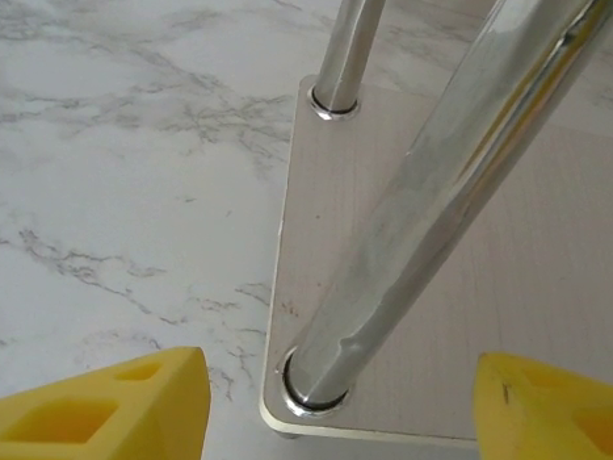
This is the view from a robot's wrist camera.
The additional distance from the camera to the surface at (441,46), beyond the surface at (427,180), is 36.4 cm.
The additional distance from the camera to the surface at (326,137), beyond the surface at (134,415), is 21.3 cm.
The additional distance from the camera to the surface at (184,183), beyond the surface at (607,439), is 25.7 cm.
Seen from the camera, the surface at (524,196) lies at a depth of 28.6 cm.
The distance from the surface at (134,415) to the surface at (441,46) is 45.3 cm.
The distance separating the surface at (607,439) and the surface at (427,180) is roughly 4.8 cm.
